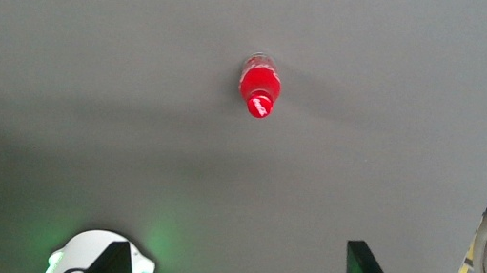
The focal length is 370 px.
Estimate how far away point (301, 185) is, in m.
0.632
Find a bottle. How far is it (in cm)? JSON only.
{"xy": [260, 84], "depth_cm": 42.2}
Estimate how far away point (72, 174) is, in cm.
61.8
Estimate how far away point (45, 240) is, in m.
0.664
